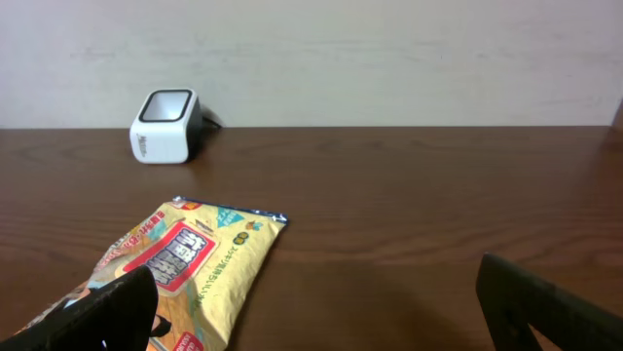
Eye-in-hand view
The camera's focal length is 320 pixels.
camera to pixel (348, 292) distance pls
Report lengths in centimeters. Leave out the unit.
28.5
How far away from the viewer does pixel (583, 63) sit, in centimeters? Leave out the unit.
54.6
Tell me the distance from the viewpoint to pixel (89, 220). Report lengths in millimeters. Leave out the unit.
380
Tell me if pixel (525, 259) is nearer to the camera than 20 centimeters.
no
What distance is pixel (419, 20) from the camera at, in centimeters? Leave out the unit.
51.8
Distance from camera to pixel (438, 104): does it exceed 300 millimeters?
yes
